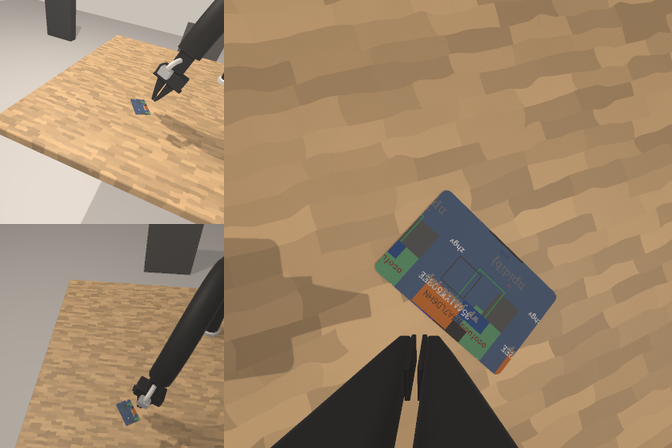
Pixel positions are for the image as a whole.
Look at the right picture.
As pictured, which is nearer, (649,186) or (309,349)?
(309,349)

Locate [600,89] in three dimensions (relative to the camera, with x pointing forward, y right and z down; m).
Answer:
(0.178, 0.091, -0.080)

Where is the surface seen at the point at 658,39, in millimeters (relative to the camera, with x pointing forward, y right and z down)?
(190, 133, -117)

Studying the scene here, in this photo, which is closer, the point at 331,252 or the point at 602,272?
the point at 331,252

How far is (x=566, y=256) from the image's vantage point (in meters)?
0.168

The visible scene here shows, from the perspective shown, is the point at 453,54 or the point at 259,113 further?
the point at 453,54

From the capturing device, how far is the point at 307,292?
0.137 m

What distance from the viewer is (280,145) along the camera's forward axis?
136 millimetres

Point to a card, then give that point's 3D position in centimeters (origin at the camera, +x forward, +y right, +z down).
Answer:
[467,282], at (15.4, 1.0, 3.0)

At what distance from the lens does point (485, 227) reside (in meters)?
0.157

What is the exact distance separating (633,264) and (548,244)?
57 mm

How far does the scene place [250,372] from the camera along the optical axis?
13.0 centimetres

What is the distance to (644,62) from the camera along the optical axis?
7.35 inches

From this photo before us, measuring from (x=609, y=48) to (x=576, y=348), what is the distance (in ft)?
0.584

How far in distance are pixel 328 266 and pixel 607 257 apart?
0.153 meters

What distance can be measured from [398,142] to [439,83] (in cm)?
3.9

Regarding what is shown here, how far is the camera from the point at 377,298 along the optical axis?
0.144 meters

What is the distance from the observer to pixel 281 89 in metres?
0.137
